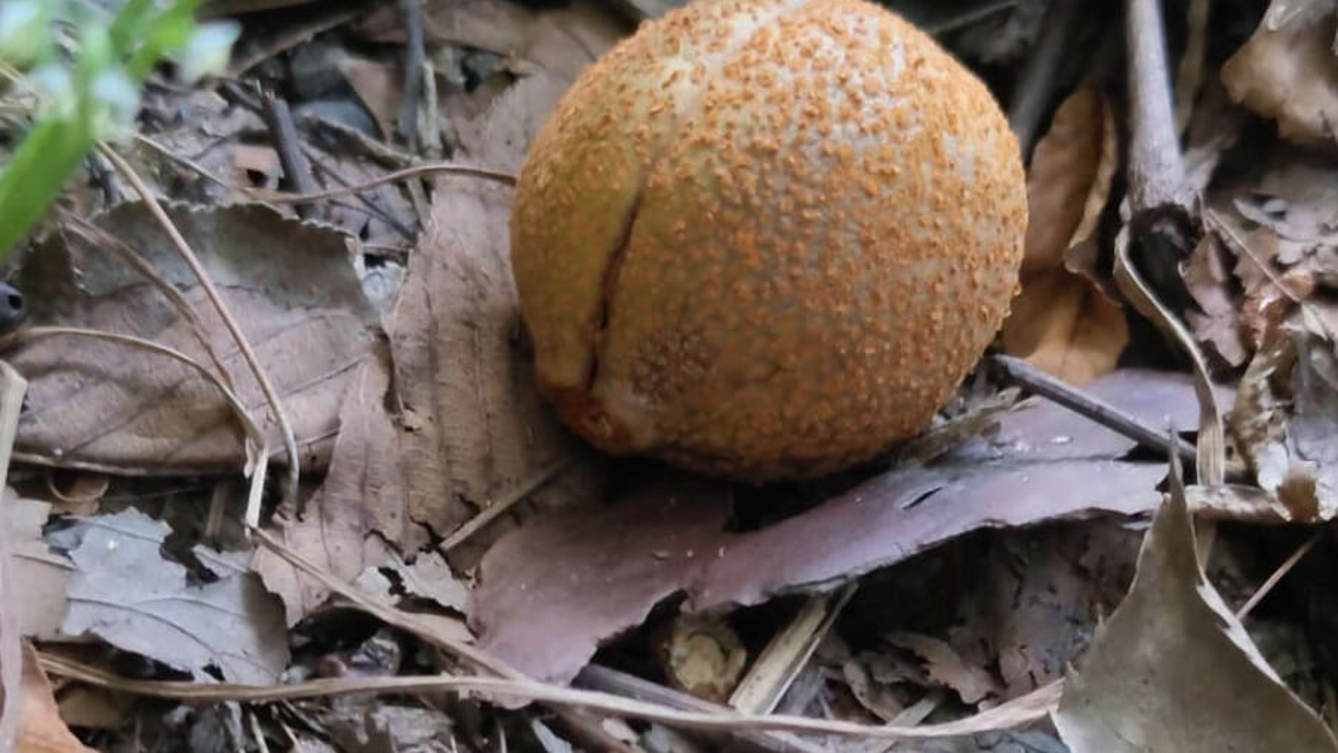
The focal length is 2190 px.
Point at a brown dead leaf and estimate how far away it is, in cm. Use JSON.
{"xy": [811, 547], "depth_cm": 19.6}
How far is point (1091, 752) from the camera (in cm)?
17.8
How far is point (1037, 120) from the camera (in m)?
0.25
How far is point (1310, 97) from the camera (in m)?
0.24
